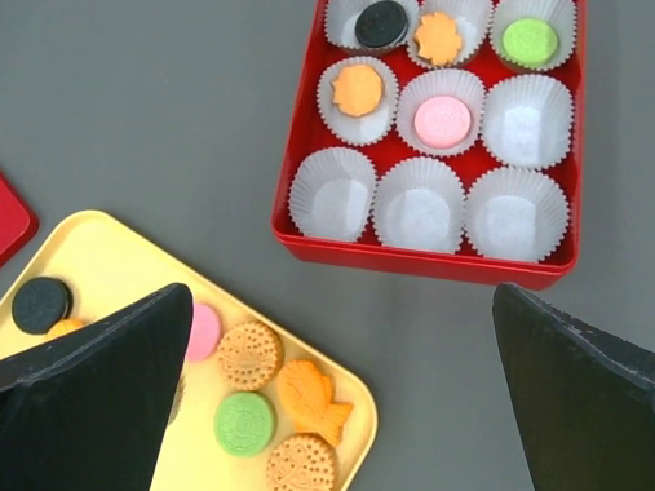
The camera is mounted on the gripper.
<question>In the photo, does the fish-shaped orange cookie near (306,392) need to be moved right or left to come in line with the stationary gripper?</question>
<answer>right</answer>
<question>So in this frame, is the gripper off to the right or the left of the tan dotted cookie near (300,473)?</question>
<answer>right</answer>
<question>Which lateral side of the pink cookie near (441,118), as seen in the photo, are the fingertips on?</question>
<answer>left</answer>
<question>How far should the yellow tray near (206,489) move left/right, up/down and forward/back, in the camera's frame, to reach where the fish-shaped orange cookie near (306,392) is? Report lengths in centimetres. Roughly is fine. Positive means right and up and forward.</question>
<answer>(7, 7, 0)</answer>
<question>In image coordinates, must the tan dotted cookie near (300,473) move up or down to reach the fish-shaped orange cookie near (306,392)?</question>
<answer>up</answer>
